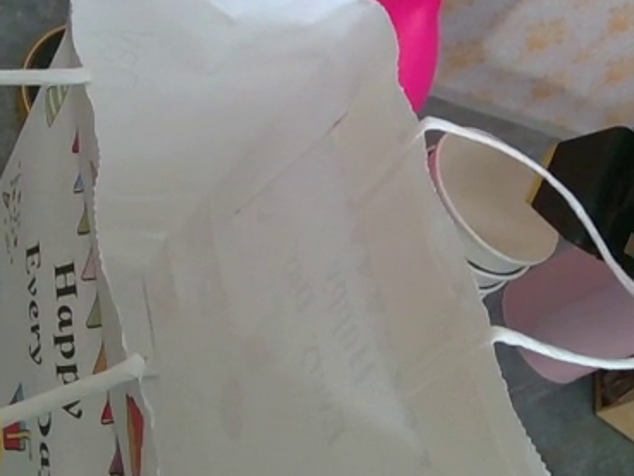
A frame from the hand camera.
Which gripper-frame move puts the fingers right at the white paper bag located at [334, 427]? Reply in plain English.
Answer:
Estimate: 0.5cm right, 14.3cm down and 12.9cm forward.
